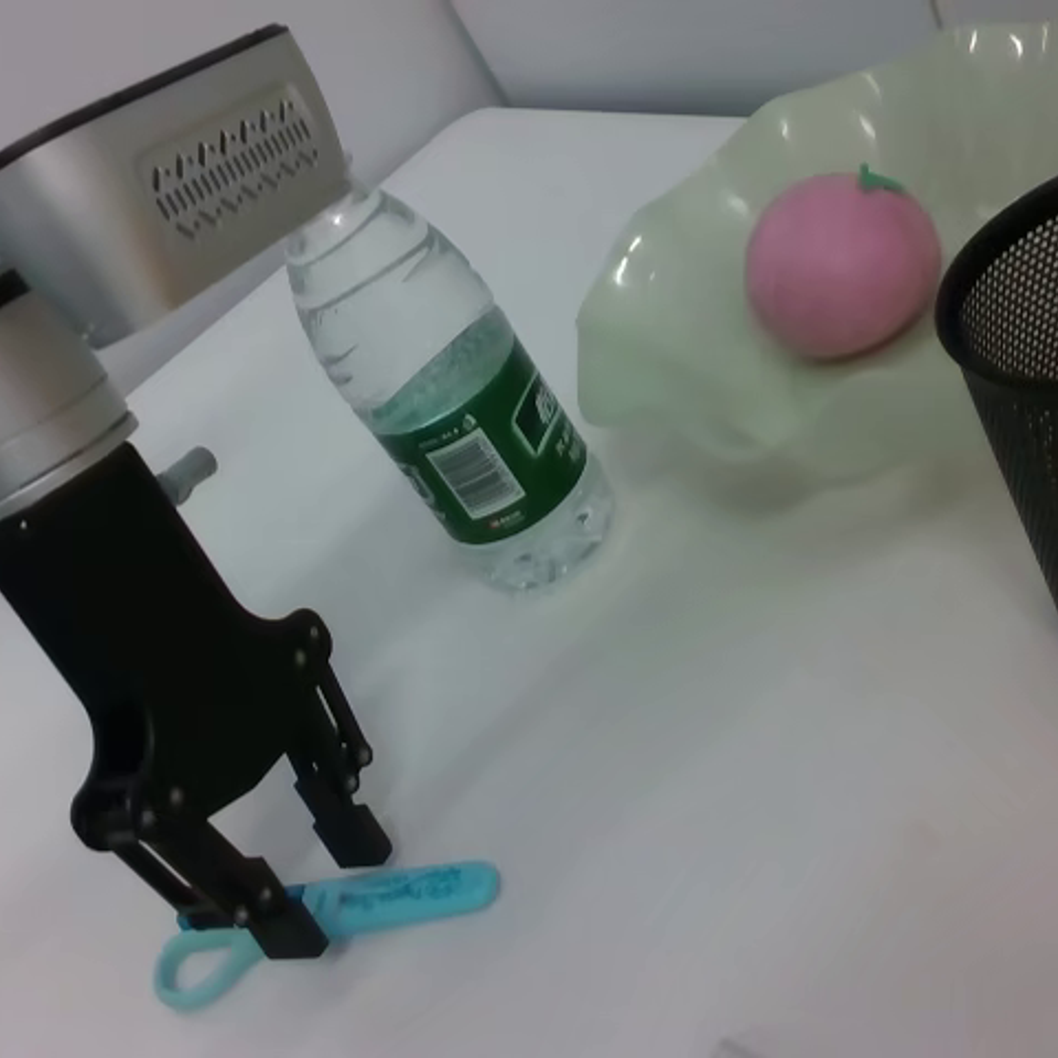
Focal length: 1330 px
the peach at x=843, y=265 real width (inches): 2.5
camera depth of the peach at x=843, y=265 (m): 0.443
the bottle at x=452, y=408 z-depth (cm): 42.7
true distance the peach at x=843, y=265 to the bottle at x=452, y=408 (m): 0.138
